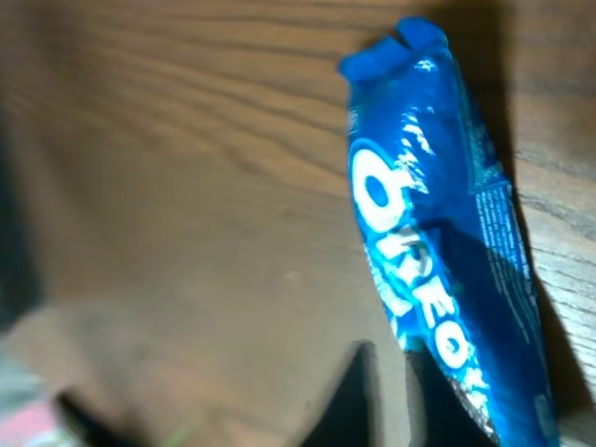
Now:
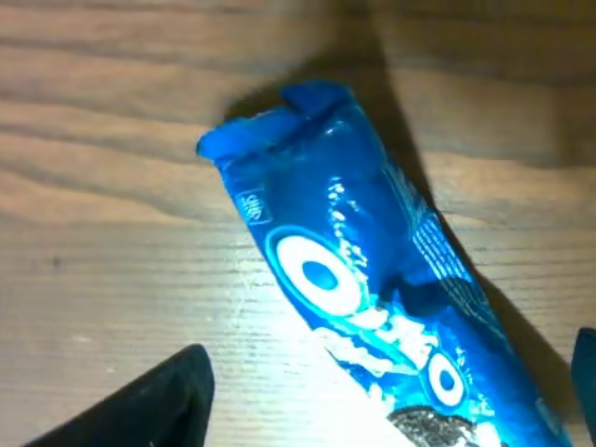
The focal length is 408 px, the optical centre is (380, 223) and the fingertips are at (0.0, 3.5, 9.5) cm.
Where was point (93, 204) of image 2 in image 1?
[320, 177]
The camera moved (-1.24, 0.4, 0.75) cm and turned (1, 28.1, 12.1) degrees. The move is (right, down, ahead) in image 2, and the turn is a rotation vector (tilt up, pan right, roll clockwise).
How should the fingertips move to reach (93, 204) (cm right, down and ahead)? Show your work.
Same point in image 1: (320, 177)
Lens distortion: small, but the point shifts too little to triangulate reliably
Depth ~ 14.7 cm
Right of the camera ~ -10.5 cm
Down from the camera ~ -0.7 cm
Offset = (right, down, depth) - fingertips = (-10.5, -0.7, 14.7) - (0.0, 3.5, 9.5) = (-10.5, -4.2, 5.2) cm
Would closing now pinch that exact spot? no
